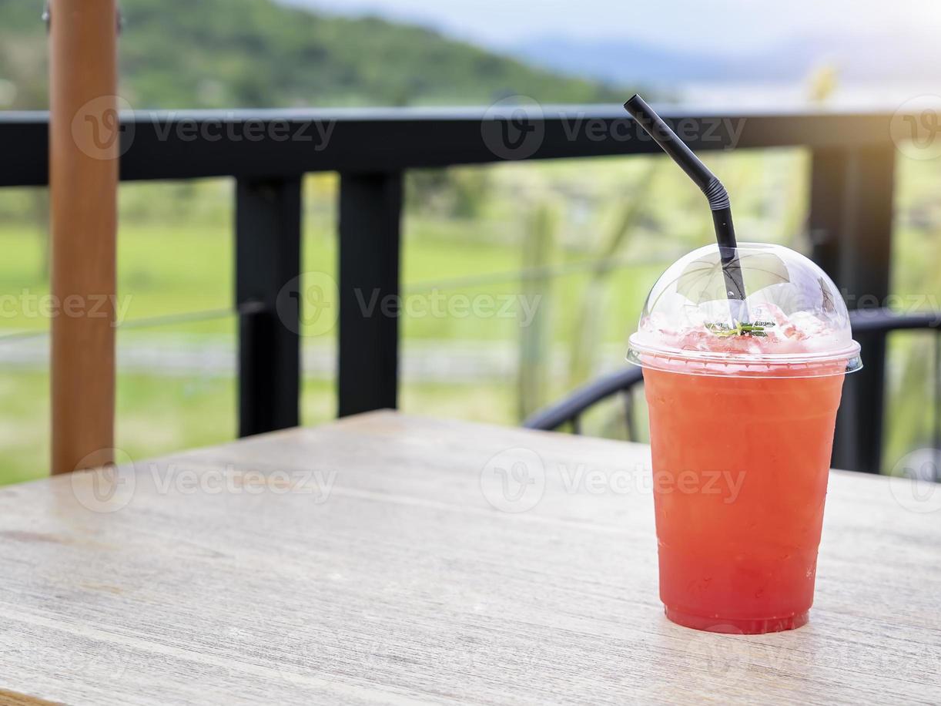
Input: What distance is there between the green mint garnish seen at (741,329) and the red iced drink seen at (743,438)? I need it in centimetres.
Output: It comes to 4.6 centimetres.
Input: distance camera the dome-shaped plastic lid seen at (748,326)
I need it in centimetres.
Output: Its depth is about 76.4 centimetres.
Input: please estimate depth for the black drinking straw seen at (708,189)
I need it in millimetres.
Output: Looks like 771 millimetres.
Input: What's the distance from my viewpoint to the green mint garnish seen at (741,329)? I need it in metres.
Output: The green mint garnish seen at (741,329) sits about 0.763 metres away.
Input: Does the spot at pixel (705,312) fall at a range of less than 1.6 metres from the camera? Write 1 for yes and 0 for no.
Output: 1
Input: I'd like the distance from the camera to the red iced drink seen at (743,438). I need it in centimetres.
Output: The camera is 76.2 centimetres from the red iced drink seen at (743,438).
